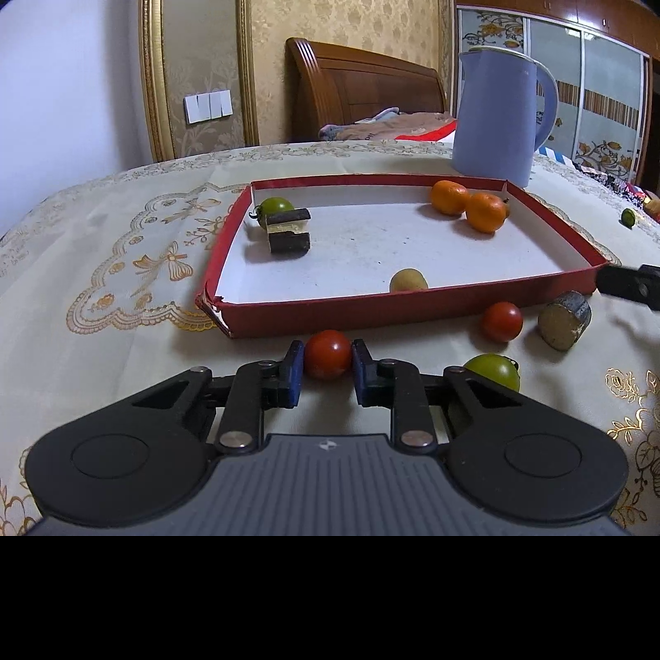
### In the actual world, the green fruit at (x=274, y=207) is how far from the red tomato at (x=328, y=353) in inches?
6.4 inches

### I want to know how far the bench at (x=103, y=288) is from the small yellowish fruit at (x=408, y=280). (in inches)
10.0 inches

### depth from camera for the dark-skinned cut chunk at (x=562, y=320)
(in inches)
6.1 inches

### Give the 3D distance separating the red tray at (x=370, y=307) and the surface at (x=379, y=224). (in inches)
5.9 inches

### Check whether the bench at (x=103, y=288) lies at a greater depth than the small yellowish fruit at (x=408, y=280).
yes

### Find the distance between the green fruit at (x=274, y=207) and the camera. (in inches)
10.4 inches

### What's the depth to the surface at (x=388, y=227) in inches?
11.7 inches

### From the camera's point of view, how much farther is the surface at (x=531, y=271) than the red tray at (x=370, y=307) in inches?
2.5 inches

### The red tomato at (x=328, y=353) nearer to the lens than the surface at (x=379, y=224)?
yes

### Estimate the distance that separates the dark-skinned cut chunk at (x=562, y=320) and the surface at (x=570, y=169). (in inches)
30.0 inches

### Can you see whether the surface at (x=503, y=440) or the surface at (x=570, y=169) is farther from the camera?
the surface at (x=570, y=169)

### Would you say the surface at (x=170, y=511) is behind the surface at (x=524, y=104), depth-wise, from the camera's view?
no

